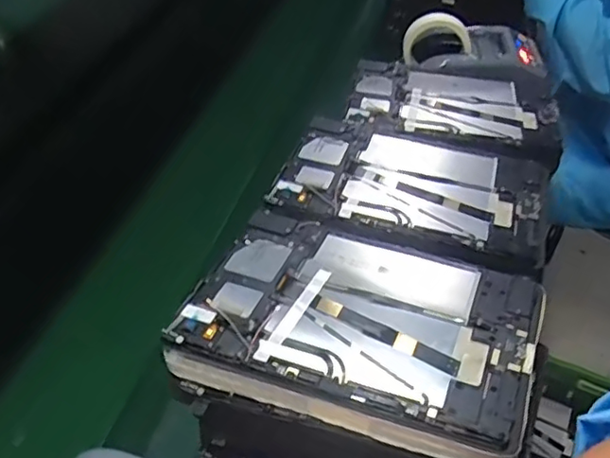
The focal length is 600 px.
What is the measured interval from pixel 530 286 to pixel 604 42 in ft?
2.079

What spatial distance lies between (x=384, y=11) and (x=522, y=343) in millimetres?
831

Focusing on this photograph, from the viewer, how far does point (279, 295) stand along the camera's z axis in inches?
17.40

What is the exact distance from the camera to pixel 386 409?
0.370 metres

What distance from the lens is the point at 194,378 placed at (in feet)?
1.370

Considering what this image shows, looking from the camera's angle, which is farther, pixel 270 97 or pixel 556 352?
pixel 556 352

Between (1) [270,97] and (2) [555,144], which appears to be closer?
(2) [555,144]

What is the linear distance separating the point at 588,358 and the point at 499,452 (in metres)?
1.332

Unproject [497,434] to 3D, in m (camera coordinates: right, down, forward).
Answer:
(0.118, 0.126, 0.349)

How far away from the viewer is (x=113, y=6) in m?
1.484

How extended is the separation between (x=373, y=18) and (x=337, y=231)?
73.1 cm

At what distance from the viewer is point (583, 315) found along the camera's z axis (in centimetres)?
145.5

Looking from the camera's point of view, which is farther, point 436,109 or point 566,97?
point 566,97

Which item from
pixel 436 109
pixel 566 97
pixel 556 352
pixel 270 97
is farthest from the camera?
pixel 556 352

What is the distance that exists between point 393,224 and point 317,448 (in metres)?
0.195

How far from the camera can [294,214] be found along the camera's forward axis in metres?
0.514

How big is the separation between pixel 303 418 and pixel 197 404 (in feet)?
0.241

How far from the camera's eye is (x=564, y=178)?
3.665ft

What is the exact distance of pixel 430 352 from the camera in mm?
400

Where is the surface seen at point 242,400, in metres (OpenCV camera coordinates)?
(-0.040, 0.116, 0.409)

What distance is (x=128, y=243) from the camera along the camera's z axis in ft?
4.593

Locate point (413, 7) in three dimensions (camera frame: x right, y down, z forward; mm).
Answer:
(199, -400, 1077)

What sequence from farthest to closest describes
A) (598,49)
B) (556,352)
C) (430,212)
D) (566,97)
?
1. (556,352)
2. (566,97)
3. (598,49)
4. (430,212)
